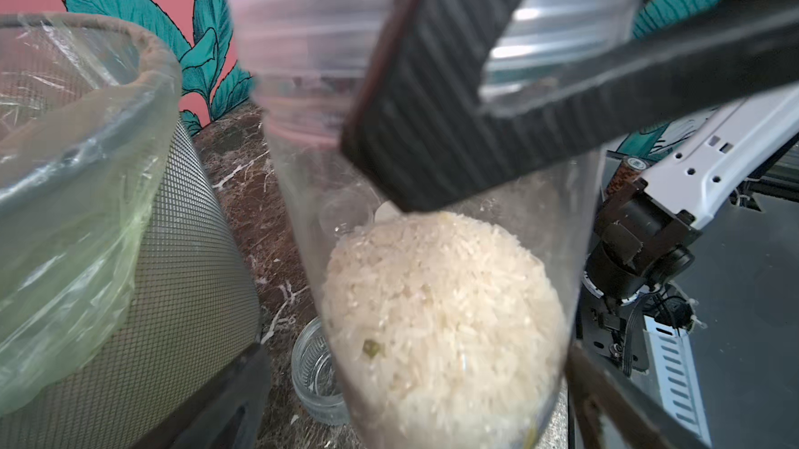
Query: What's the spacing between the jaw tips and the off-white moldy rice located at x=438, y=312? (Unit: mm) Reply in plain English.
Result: Measured from the fingertips, the off-white moldy rice located at x=438, y=312 is 22 mm away.
